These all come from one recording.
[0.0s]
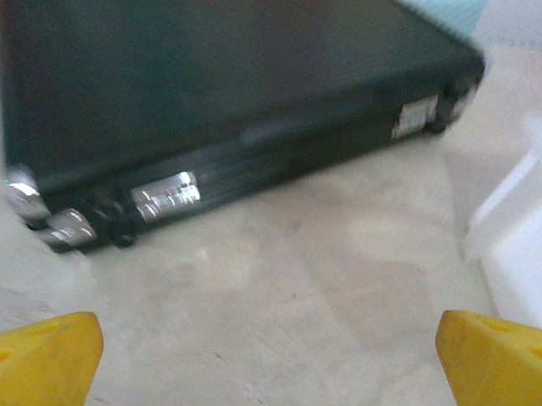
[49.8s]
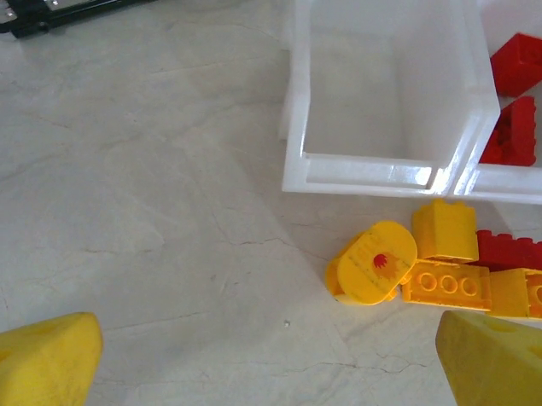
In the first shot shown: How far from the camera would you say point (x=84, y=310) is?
Point (x=84, y=310) sits about 16.8 cm away.
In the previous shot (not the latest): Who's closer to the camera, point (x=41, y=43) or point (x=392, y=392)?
Should be point (x=392, y=392).
